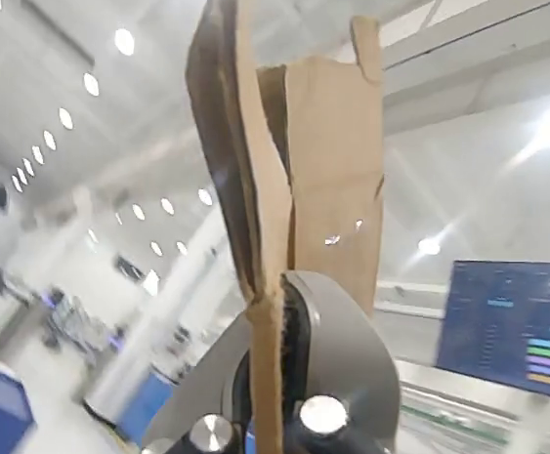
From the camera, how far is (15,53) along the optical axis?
589.3 centimetres

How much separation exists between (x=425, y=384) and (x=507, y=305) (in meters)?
1.661

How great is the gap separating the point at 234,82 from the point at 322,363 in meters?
0.058

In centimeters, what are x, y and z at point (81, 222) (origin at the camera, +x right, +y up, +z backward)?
(-278.3, 9.9, -697.1)

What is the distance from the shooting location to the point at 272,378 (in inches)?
3.63

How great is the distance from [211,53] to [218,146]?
0.055 feet

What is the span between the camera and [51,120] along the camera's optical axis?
6727 mm

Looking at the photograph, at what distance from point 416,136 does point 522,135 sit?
863 mm

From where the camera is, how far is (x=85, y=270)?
676.9 cm

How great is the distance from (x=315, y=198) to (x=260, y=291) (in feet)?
0.149

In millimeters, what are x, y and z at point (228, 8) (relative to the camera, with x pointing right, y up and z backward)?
(-7, 38, -88)

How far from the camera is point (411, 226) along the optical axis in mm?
5266

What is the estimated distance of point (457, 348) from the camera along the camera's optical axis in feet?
12.048

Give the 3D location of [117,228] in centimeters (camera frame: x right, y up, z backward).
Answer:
(-234.2, -0.7, -731.0)

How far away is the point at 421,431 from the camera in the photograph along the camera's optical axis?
4983mm

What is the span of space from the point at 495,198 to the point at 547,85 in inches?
44.34

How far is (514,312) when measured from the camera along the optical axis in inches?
138.58

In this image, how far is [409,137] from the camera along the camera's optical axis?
14.984 feet
